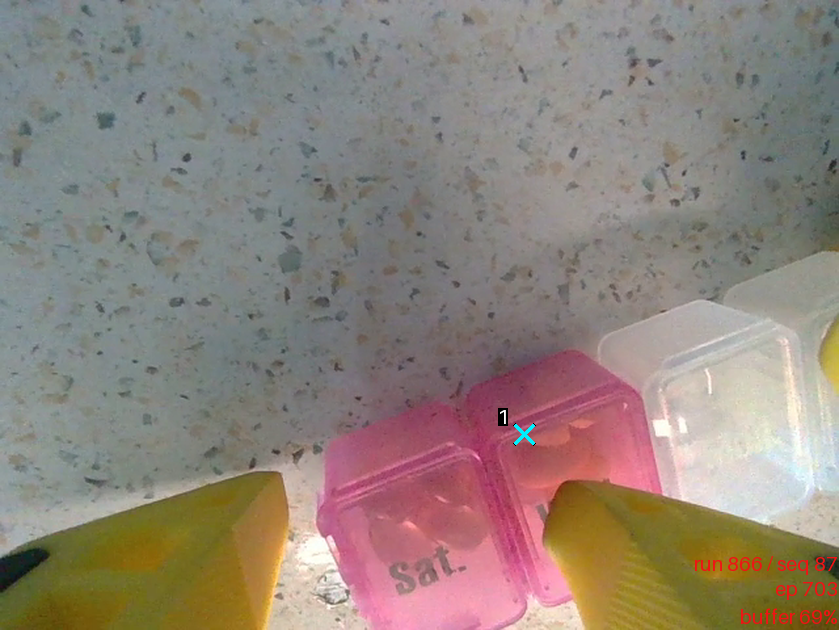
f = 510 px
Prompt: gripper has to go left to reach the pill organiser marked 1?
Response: no

